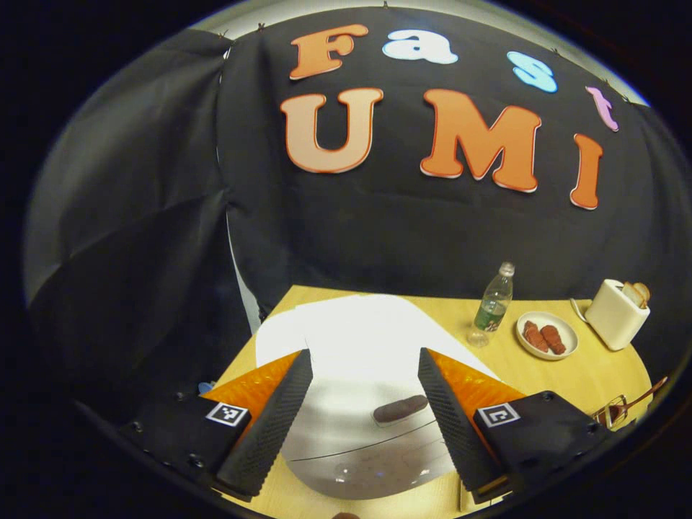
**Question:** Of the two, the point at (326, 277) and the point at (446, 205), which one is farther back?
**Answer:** point at (326, 277)

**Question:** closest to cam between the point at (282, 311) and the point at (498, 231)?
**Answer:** point at (498, 231)

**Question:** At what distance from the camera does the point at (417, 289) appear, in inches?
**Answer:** 26.0

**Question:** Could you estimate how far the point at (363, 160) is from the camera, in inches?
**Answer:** 21.1

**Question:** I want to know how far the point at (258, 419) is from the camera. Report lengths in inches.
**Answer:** 2.6

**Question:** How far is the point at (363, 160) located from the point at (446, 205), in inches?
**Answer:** 9.7

